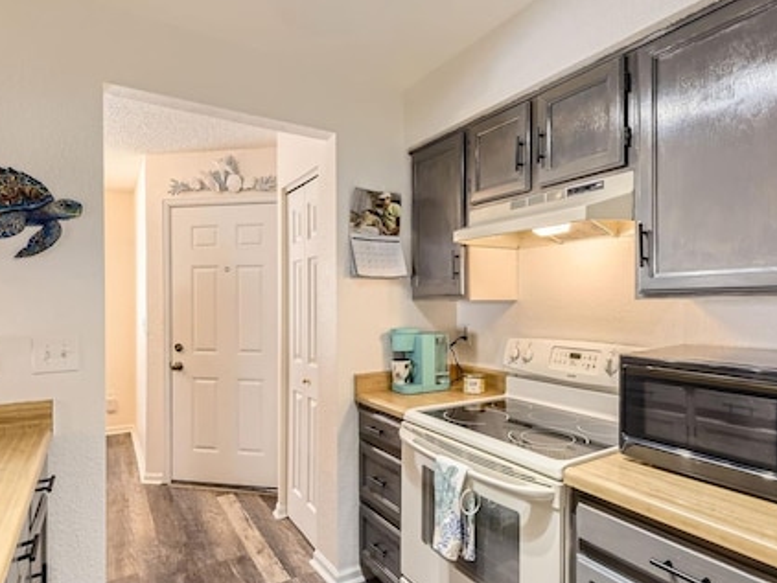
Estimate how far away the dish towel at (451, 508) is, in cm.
170.1
